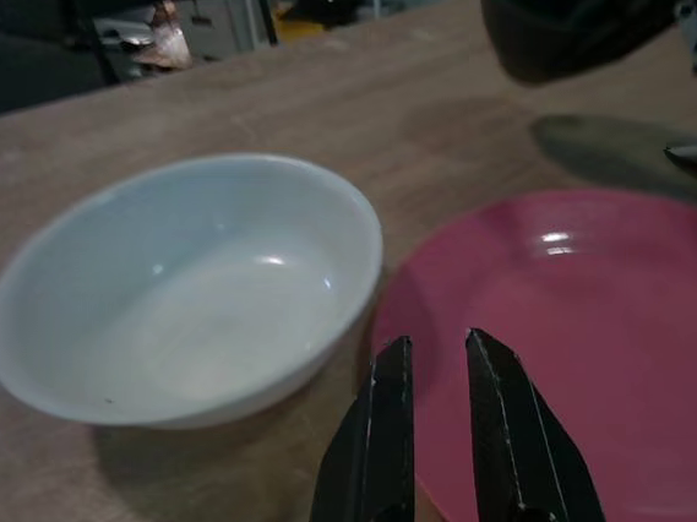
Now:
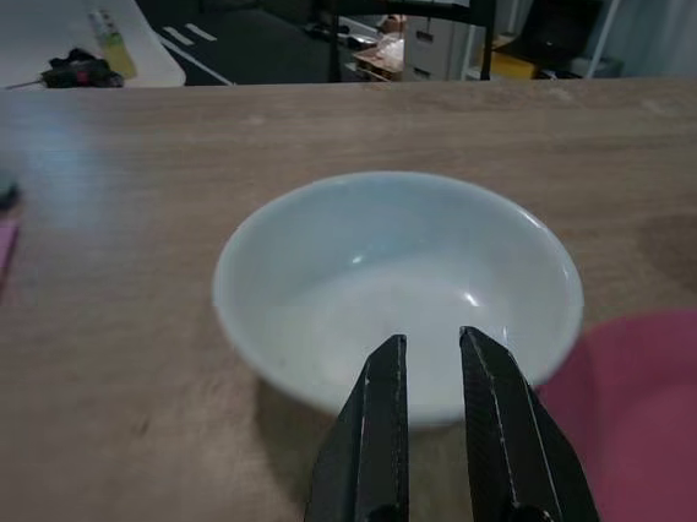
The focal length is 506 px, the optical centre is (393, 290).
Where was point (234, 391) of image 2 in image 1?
[67, 448]
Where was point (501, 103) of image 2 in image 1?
[280, 68]
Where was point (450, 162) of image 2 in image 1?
[242, 140]
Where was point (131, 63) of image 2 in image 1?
out of view
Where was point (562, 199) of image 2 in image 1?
[359, 143]
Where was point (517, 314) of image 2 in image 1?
[336, 263]
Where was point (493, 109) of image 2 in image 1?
[273, 76]
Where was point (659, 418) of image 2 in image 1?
[483, 309]
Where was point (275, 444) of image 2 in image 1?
[127, 482]
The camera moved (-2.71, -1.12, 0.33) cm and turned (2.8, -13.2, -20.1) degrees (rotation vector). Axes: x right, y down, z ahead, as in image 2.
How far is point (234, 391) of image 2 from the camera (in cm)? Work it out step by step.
Same point in image 1: (67, 448)
Lens distortion: small
Without the rotation = (67, 448) rotated by (-2.8, 13.2, 20.1) degrees = (176, 364)
Disparity in x = 176 - 234 = -58 px
Pixels from centre = 176 - 393 = -217 px
Depth = (focal length * move right - pixels from centre * move ahead) / disparity = (506 * (-2.71) - (-217) * 0.33) / (-58) = (-1371.26 - (-71.61)) / (-58) = -1299.65 / (-58) = 22.4 cm
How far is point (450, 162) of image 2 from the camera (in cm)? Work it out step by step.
Same point in image 1: (242, 140)
Lens distortion: small
Without the rotation = (242, 140) rotated by (-2.8, 13.2, 20.1) degrees = (415, 149)
Disparity in x = 415 - 450 = -35 px
Pixels from centre = 415 - 393 = 22 px
Depth = (focal length * move right - pixels from centre * move ahead) / disparity = (506 * (-2.71) - 22 * 0.33) / (-35) = (-1371.26 - 7.26) / (-35) = -1378.52 / (-35) = 39.4 cm
